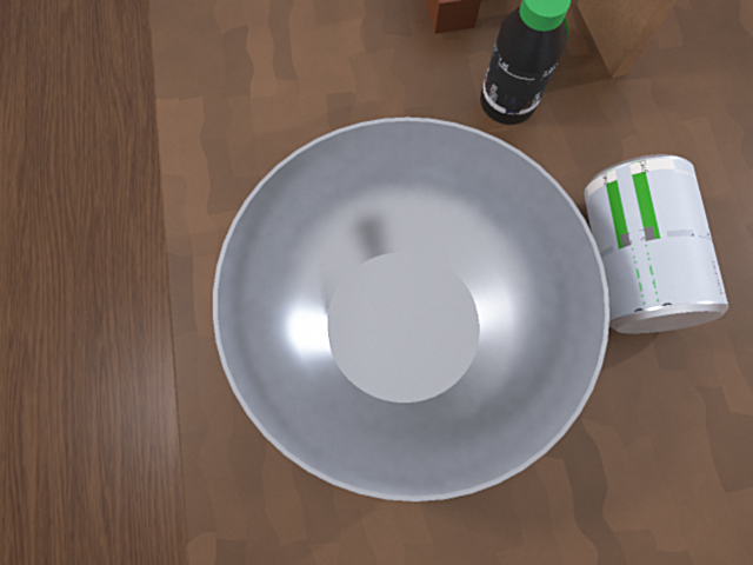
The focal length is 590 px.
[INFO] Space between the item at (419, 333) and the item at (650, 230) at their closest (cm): 3.3
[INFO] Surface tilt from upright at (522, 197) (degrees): 16
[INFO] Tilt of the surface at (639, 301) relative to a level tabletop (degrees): 50
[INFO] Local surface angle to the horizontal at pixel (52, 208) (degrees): 0
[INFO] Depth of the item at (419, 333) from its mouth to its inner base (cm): 9.1
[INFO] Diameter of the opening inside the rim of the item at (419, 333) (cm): 22.6
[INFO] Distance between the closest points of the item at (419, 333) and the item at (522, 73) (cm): 7.4
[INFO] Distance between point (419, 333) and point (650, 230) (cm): 17.0
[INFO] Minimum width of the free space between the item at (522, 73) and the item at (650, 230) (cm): 7.9
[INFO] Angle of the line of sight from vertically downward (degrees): 17
